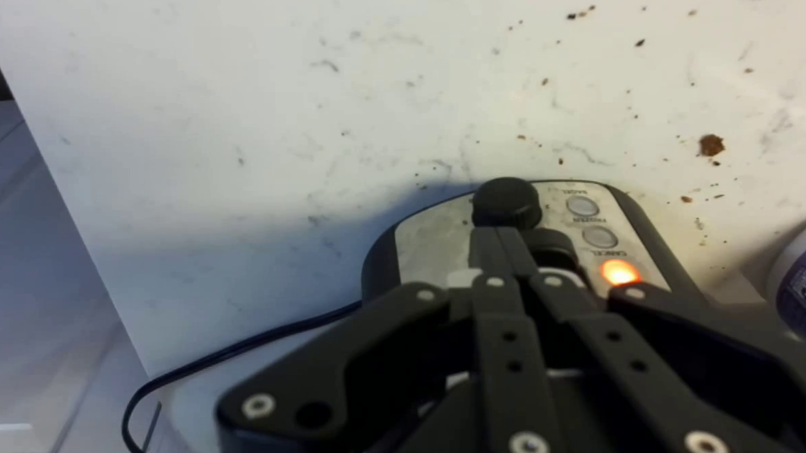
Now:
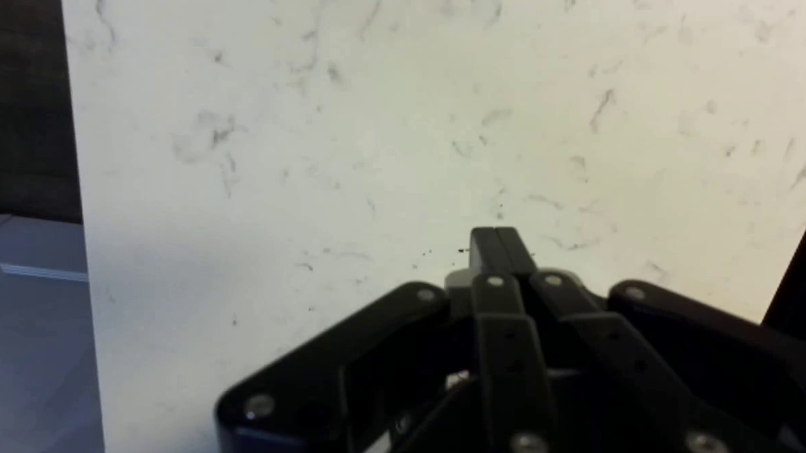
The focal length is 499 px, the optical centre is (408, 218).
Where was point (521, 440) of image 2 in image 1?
on the gripper
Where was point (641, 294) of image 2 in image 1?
on the gripper
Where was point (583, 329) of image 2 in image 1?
on the gripper
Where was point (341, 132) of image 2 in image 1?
out of view
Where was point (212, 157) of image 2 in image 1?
out of view
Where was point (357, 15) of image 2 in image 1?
out of view
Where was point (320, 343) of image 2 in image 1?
on the gripper
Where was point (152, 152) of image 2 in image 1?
out of view
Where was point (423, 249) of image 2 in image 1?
[509, 19]
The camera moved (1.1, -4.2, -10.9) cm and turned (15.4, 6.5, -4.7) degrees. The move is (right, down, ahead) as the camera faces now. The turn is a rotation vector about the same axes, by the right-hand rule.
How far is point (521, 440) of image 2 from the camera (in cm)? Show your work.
Match in image 1: it moves with the camera, so can't triangulate
Depth by eye ≈ 7.0 cm
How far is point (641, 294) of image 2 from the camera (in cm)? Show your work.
Match in image 1: it moves with the camera, so can't triangulate
Depth by eye ≈ 11.9 cm
